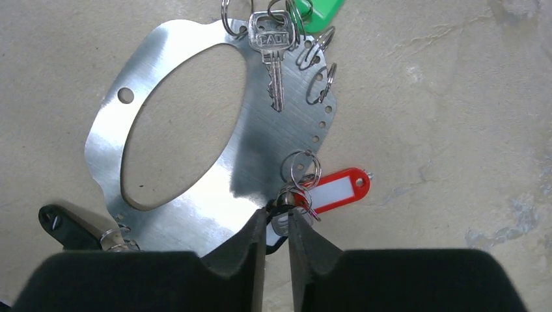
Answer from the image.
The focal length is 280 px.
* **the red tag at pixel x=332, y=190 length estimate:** 4 cm
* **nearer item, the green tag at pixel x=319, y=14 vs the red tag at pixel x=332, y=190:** the green tag
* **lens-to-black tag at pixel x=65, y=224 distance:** 17 cm
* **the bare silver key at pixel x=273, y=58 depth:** 16 cm
